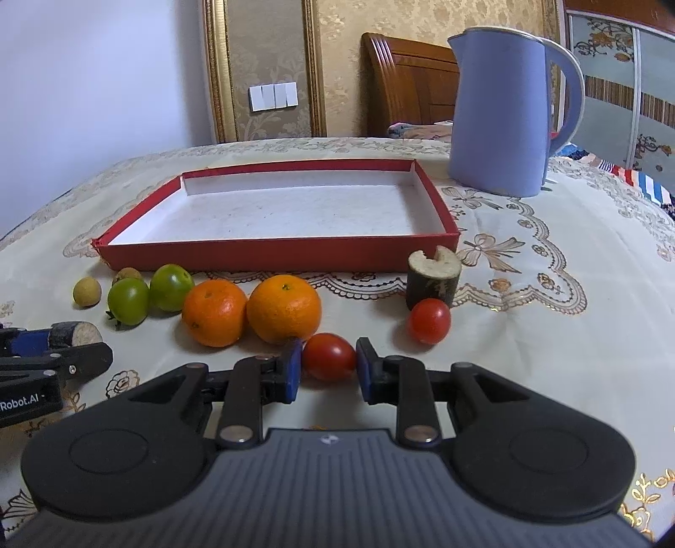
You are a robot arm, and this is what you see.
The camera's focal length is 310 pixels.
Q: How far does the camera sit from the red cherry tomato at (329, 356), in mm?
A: ~132 mm
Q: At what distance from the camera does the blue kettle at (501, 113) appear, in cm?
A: ~32.1 cm
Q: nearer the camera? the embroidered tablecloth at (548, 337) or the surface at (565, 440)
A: The surface at (565, 440)
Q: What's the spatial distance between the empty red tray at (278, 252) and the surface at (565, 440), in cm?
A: ~20.9 cm
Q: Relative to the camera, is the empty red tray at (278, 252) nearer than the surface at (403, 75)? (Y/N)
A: Y
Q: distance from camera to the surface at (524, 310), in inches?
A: ~7.3 in
